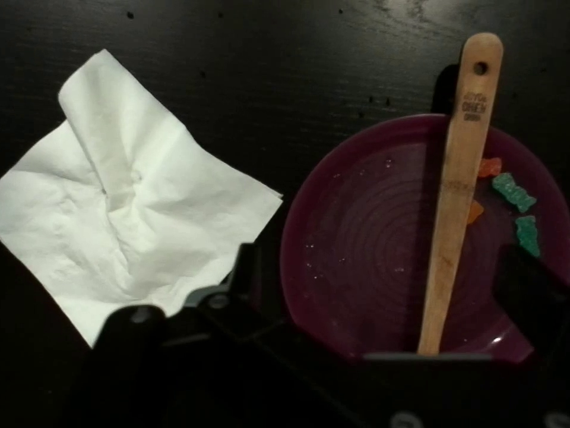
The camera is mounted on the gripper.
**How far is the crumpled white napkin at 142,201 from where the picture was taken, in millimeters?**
Approx. 293 mm.

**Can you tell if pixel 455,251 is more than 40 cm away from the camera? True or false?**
False.

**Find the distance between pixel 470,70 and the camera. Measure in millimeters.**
Approx. 240 mm.

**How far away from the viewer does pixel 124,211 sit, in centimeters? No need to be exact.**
Approx. 29 cm.

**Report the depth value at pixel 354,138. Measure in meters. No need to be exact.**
Approx. 0.27 m.

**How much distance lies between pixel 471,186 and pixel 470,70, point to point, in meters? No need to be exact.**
Approx. 0.07 m.

